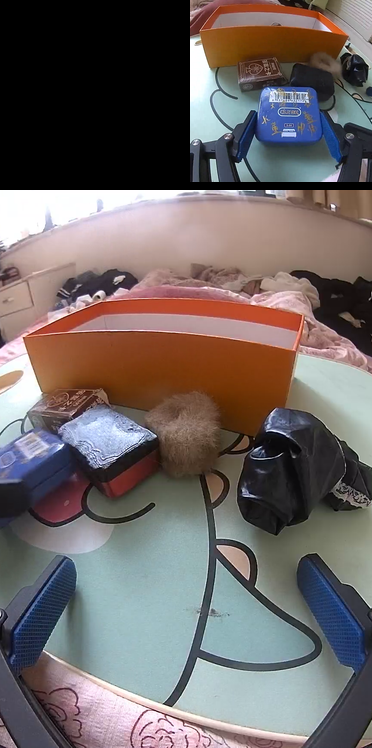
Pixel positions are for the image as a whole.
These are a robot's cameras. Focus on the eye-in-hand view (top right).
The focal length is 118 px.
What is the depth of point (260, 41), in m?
0.151
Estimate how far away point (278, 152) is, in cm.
10.7
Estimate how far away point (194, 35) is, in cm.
21.2
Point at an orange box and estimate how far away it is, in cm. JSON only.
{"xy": [273, 44], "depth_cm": 16.0}
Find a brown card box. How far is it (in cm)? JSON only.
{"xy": [260, 73], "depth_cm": 14.5}
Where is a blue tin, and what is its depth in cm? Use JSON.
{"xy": [289, 116], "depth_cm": 10.9}
